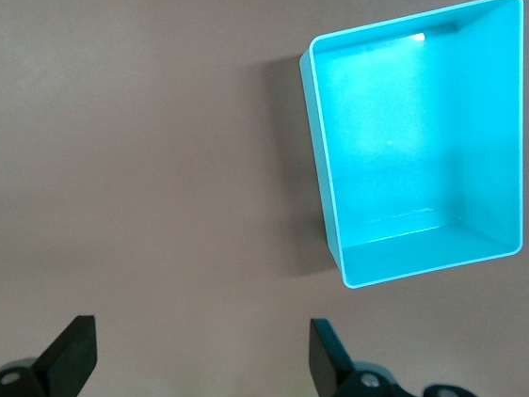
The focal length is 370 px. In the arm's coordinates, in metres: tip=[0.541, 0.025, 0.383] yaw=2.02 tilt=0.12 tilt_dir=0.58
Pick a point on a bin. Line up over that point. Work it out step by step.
Bin: pixel (322, 153)
Spot straight below the gripper: (215, 171)
Error right in the image: about 0.137 m
Error up in the image: about 0.035 m
Image right, in the arm's axes = (cos(yaw), sin(yaw)) = (cos(2.02), sin(2.02)) = (-0.434, 0.901)
Image up, in the arm's axes = (-sin(yaw), cos(yaw)) = (-0.901, -0.434)
Move = error right * image right + error up * image up = 0.137 * (-0.434, 0.901) + 0.035 * (-0.901, -0.434) = (-0.091, 0.108) m
New position = tip + move = (0.541, 0.025) + (-0.091, 0.108) = (0.450, 0.133) m
Length of the move = sqrt((-0.091)^2 + 0.108^2) = 0.141 m
Lined up already (within 0.02 m)? 0.141 >= 0.02, so no
